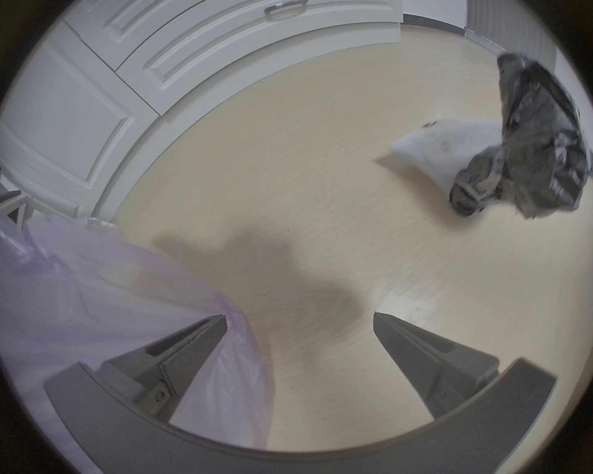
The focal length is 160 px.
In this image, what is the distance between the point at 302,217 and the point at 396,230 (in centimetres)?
9.4

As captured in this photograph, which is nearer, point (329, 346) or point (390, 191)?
point (329, 346)

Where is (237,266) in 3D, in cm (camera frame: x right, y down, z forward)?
(-6.7, 3.3, 17.4)

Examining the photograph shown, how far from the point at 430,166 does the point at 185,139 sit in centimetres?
50.5

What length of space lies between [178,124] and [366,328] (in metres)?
0.584

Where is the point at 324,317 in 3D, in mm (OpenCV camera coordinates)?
(26, 72, 134)

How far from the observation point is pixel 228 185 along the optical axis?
0.214m

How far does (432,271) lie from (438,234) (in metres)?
0.036

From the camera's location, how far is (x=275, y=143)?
0.694 feet

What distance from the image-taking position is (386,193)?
0.146 m

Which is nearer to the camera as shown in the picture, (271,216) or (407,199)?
(407,199)

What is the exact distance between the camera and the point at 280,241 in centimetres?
16.6

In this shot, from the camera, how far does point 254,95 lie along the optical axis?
29.1 cm

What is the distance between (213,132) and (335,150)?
0.912ft

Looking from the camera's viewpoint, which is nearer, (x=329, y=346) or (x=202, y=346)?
(x=202, y=346)

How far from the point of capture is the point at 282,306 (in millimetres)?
148

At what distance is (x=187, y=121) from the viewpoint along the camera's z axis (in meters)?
0.330

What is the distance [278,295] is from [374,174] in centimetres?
16.1

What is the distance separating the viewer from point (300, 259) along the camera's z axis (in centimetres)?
15.5

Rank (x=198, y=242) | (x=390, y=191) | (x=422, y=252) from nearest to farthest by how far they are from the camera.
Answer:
(x=422, y=252)
(x=390, y=191)
(x=198, y=242)

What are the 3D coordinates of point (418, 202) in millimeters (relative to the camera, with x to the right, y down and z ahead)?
(122, -35, 134)

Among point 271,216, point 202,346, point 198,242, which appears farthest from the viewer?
point 198,242

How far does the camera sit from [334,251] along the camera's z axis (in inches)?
5.81
